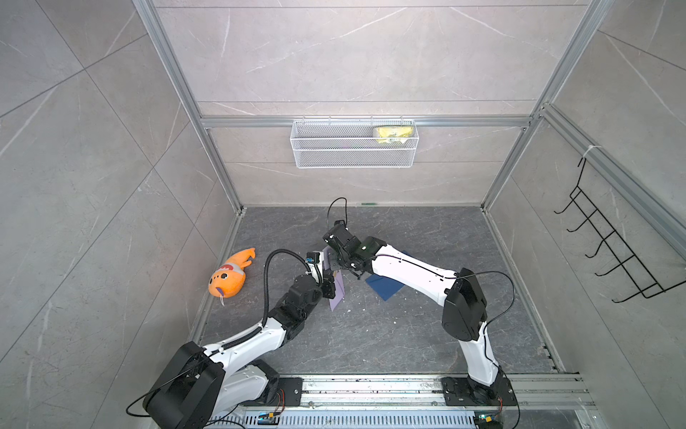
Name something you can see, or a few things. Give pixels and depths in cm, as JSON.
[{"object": "orange fish plush toy", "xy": [227, 281], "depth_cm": 88.3}]
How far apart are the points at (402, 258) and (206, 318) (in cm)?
74.8
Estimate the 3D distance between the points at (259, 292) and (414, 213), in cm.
75.2
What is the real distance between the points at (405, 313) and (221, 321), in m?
0.63
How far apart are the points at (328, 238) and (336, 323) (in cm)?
36.3
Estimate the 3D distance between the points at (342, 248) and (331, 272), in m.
0.20
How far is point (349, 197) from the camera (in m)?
1.23
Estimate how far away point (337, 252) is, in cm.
68.6
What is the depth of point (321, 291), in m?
0.74
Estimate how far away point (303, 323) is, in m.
0.65
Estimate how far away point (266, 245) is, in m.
1.09
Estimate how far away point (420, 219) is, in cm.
118.3
